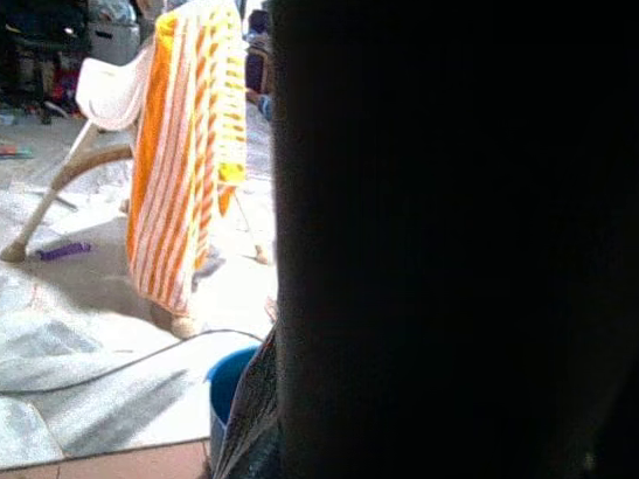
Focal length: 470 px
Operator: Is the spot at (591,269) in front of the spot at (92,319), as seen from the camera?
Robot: Yes.
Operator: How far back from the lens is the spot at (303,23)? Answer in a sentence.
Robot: From the viewpoint of this photo, the spot at (303,23) is 5.3 cm away.
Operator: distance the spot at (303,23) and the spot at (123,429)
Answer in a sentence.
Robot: A straight line from the spot at (303,23) to the spot at (123,429) would be 113.1 cm long.
